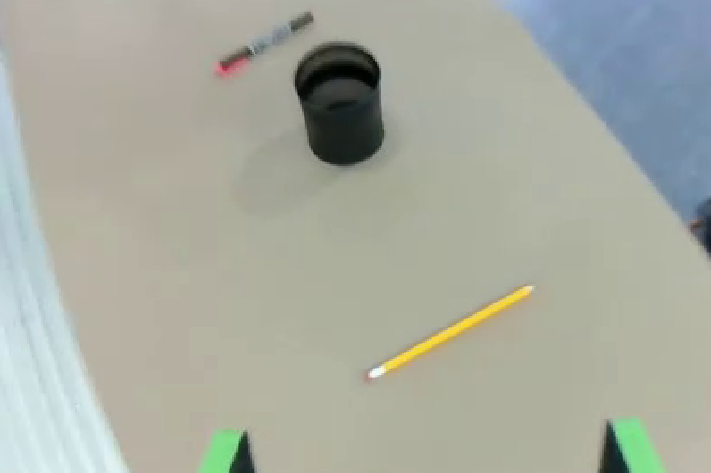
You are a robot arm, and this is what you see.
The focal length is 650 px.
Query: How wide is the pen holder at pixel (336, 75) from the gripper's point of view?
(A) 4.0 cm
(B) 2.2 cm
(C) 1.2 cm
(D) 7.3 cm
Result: (D) 7.3 cm
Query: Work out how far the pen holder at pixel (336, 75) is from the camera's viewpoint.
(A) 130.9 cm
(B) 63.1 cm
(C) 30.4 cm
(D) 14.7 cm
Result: (B) 63.1 cm
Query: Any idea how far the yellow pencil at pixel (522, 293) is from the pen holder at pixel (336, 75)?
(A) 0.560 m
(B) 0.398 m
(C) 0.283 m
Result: (C) 0.283 m
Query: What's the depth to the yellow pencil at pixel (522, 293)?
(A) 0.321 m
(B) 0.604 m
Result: (B) 0.604 m
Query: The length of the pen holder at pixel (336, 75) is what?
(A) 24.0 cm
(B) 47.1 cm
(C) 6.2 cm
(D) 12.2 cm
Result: (D) 12.2 cm
